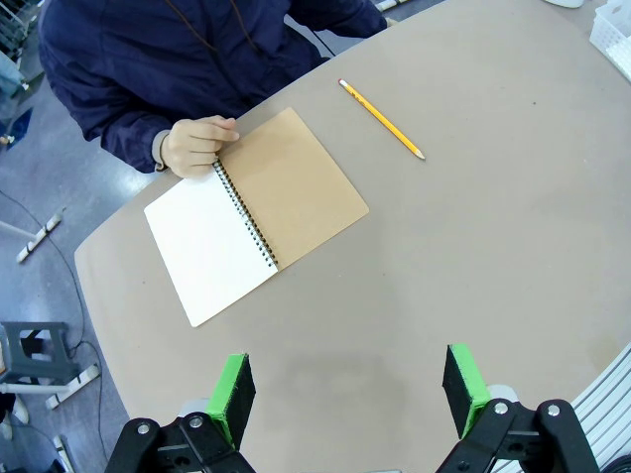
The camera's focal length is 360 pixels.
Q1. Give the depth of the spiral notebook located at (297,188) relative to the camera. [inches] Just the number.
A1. 18.6

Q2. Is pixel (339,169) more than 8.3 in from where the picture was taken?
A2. Yes

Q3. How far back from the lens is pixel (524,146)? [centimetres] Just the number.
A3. 41.9

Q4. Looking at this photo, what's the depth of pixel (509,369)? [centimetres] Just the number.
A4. 35.3

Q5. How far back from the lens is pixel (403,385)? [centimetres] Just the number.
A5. 37.7

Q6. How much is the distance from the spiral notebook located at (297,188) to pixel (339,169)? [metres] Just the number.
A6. 0.062

